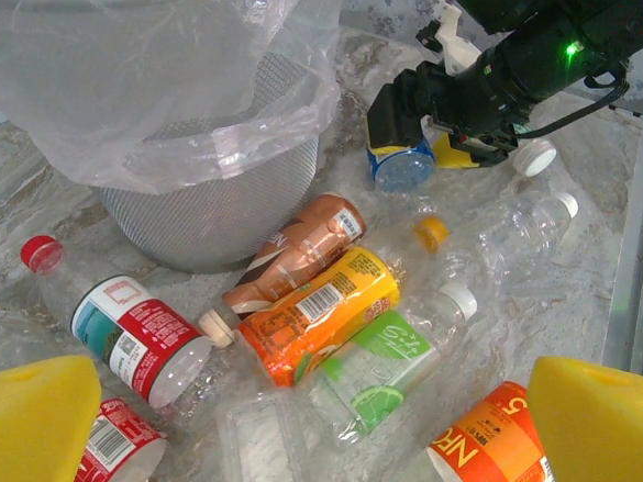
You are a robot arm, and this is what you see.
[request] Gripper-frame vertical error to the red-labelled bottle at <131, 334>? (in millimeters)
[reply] 139 mm down
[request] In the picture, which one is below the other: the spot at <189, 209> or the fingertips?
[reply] the fingertips
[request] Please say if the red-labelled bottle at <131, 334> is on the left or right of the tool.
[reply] left
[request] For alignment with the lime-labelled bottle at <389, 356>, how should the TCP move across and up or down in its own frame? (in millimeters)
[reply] 56 mm to the right, 148 mm down
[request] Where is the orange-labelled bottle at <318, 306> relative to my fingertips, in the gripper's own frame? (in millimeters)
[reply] 5 mm to the right, 129 mm down, 197 mm forward
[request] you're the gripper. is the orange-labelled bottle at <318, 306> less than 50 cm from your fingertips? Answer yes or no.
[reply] yes
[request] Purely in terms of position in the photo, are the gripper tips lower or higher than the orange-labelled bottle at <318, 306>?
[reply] lower
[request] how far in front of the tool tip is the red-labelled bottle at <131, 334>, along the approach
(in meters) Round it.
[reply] 0.18 m
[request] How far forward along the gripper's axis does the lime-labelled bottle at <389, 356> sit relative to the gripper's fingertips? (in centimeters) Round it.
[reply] 17 cm
